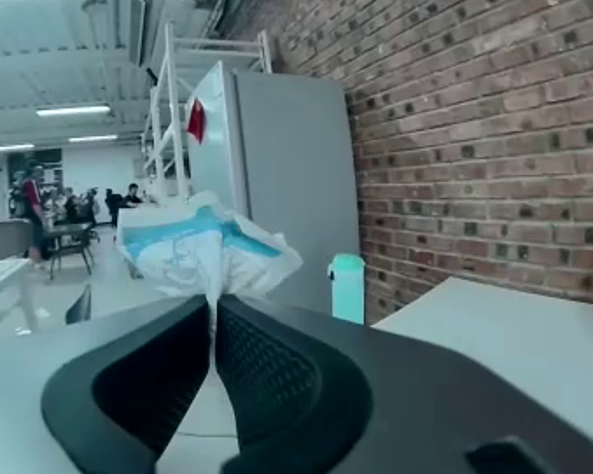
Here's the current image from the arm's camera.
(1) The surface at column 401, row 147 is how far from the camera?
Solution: 0.94 m
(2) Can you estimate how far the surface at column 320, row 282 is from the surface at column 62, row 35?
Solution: 3.20 m
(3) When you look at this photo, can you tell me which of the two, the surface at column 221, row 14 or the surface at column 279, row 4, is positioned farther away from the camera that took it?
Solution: the surface at column 221, row 14
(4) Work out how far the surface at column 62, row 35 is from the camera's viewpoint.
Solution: 1.43 m
